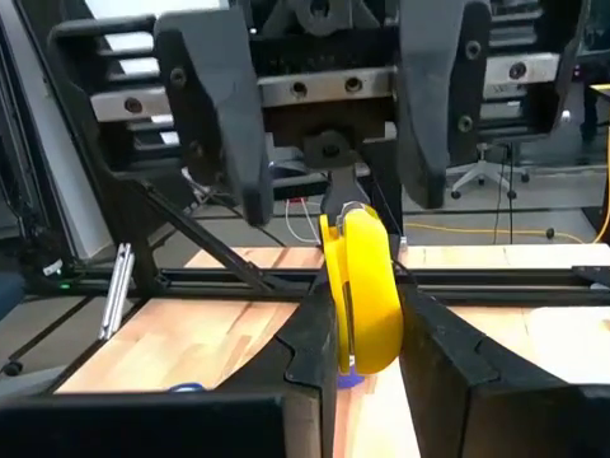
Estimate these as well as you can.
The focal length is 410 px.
If I'm looking through this camera, how far away is point (300, 342) (cm)?
I'd say 7.2 centimeters.
Determine whether point (590, 241) is positioned farther from the camera than point (121, 155).
Yep
Point (587, 117) is how far from the camera (cm)?
About 313.8 centimeters.
How far into the scene is point (580, 239), counting from the camera (cm)?
Close to 230.3 centimeters.
Roughly how far is point (416, 90) from point (228, 106) in the actual scene (cm)?
Looks like 5.7 centimeters.
